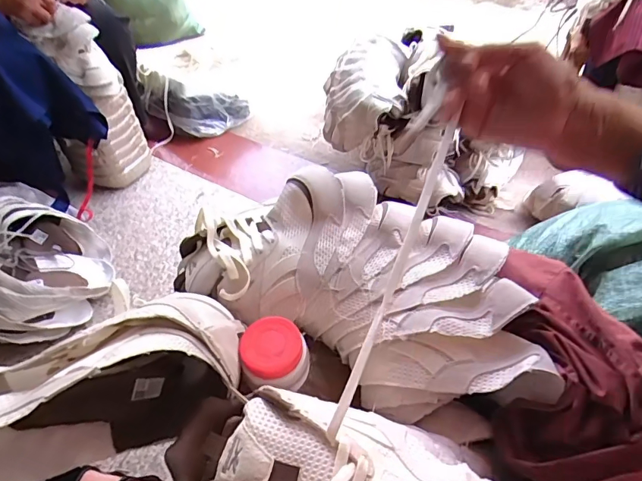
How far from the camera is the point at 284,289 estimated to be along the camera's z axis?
17.12 inches

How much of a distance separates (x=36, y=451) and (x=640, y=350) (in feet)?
1.787

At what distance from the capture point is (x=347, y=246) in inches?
17.87

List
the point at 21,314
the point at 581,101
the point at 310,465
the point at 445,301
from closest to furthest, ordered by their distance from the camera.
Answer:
the point at 310,465
the point at 581,101
the point at 445,301
the point at 21,314

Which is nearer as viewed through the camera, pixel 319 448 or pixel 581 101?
pixel 319 448

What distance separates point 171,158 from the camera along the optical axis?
136.4 centimetres

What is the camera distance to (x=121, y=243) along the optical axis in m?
1.080

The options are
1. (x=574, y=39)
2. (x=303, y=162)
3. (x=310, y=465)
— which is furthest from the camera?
(x=574, y=39)

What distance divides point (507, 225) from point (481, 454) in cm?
82.2

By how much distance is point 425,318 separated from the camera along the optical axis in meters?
0.394

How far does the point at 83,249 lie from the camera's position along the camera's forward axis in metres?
1.005

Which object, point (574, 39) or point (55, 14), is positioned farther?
point (574, 39)

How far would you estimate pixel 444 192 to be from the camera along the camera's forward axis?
105.2 cm

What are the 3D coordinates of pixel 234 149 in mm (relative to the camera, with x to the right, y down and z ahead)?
(-268, -282, 1338)

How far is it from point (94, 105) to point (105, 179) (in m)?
0.251

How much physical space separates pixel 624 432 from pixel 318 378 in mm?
258

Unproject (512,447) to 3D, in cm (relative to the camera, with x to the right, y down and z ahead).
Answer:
(16.8, 18.2, 37.8)

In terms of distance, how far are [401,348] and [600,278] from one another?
55.8 cm

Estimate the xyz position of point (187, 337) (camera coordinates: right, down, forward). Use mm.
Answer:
(-108, 79, 348)

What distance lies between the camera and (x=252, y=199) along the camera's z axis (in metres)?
1.175

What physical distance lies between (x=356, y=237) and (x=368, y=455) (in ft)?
0.726

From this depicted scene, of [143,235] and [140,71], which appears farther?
[140,71]

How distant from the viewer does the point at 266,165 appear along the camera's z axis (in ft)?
4.166
